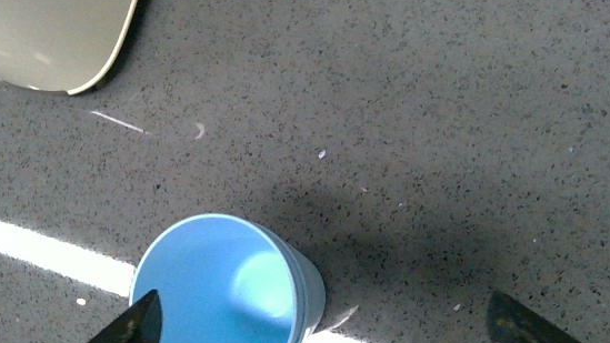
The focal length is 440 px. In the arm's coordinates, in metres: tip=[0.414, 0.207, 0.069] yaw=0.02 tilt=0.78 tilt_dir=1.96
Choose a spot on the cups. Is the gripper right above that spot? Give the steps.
Cups: at (218, 310)
Where the gripper would land: (386, 295)
Offset right in the image ≈ -0.088 m
Offset up in the image ≈ -0.009 m
Image right, in the arm's axes = (cos(yaw), sin(yaw)) = (cos(0.02), sin(0.02)) = (1.000, 0.020)
Image up, in the arm's axes = (-sin(yaw), cos(yaw)) = (-0.020, 1.000)
Move = offset right · image right + offset up · image up = -0.088 · (1.000, 0.020) + (-0.009) · (-0.020, 1.000) = (-0.088, -0.011) m
Target = tip + move = (0.414, 0.207) + (-0.088, -0.011) = (0.326, 0.196) m
Length of the move = √((-0.088)² + (-0.011)²) = 0.089 m
Lined up (within 0.02 m)? 0.089 ≥ 0.02, so no
